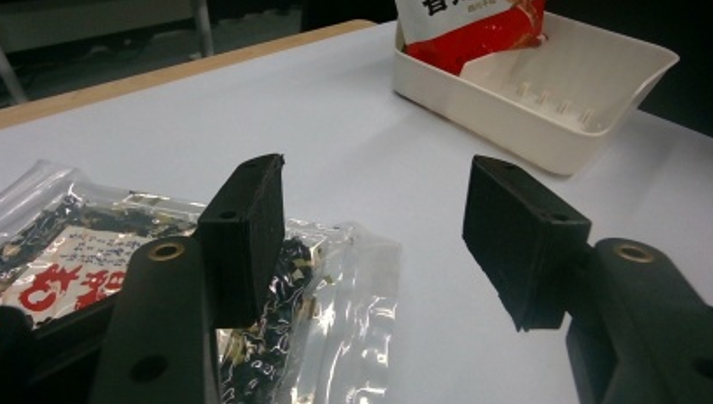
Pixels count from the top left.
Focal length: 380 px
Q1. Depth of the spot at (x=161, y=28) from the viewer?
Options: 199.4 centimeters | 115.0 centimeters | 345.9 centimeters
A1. 199.4 centimeters

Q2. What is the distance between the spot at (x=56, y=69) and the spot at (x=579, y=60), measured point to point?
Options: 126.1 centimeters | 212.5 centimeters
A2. 212.5 centimeters

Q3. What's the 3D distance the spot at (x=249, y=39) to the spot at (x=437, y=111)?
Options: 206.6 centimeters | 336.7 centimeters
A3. 206.6 centimeters

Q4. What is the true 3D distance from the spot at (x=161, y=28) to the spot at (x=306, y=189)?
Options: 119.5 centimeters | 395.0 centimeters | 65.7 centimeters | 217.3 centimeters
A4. 217.3 centimeters

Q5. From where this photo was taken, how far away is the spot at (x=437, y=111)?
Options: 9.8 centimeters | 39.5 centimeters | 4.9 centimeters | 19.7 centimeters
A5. 39.5 centimeters

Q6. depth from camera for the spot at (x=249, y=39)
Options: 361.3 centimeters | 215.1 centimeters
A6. 215.1 centimeters

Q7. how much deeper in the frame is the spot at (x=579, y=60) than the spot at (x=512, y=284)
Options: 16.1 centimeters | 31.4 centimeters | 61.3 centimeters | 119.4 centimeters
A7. 31.4 centimeters

